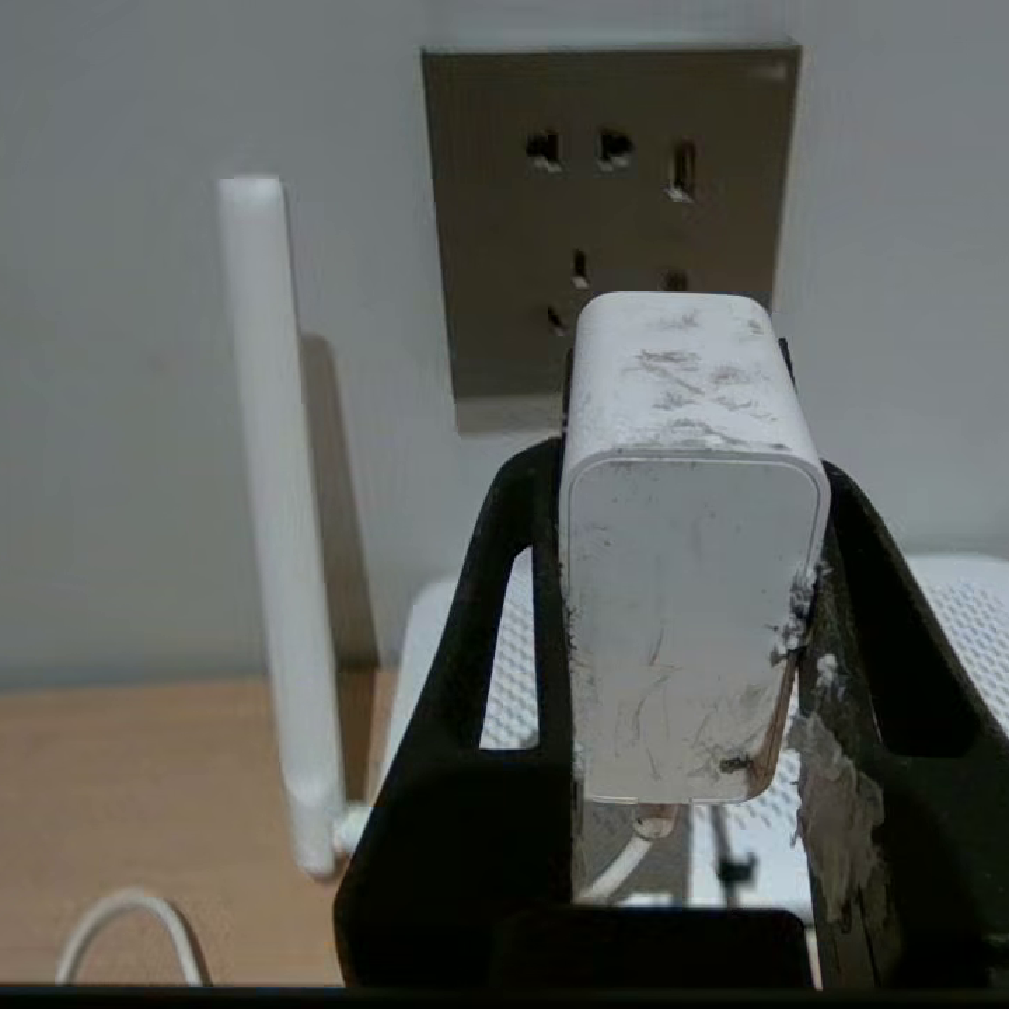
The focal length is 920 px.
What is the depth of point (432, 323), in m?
0.239
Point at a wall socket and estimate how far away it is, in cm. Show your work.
Position in the image: (608, 152)
Opposite edges: (439, 237), (778, 230)
Size in the image = √((778 − 439)² + (237 − 230)²) = 339 px
Real size ≈ 8.2 cm
Depth = focal length × real size ÷ size in the image = 920 × 8.2 ÷ 339 = 22.3 cm
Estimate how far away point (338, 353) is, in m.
0.242
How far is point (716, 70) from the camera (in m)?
0.200
